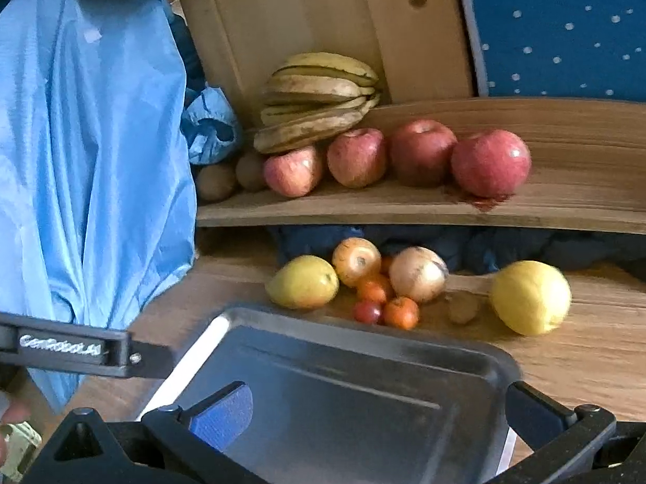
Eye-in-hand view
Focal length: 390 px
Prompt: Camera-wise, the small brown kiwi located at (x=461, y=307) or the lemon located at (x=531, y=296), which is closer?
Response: The lemon is nearer the lens.

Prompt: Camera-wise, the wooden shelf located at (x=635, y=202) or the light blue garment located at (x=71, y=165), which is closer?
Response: The wooden shelf is nearer the lens.

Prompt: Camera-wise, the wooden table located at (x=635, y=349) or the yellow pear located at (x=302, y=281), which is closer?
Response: The wooden table is nearer the lens.

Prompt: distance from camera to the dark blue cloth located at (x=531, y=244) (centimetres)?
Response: 32.6cm, roughly.

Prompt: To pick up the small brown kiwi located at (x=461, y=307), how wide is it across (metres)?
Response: I'd say 0.026m.

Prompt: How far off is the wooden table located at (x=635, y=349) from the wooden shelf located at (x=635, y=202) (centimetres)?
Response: My estimate is 12.6cm.

